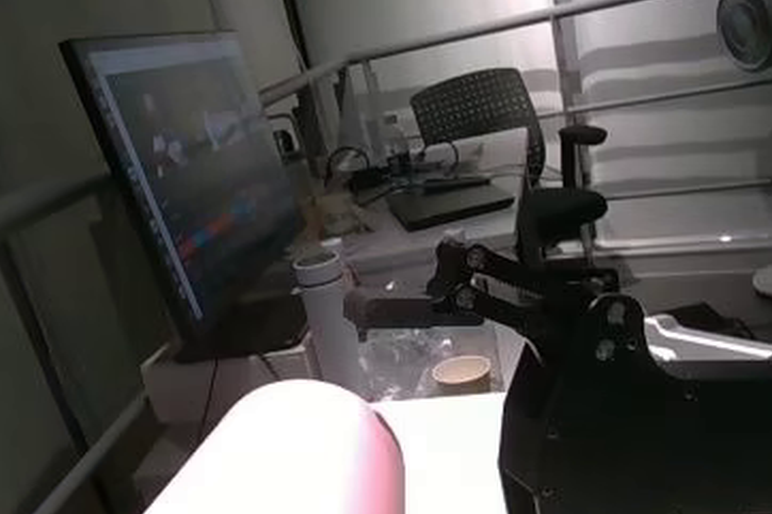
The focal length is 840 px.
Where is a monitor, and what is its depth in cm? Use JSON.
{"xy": [171, 103], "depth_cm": 113.2}
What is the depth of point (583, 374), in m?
0.225
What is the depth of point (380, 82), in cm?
312.9
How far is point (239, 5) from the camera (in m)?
2.635
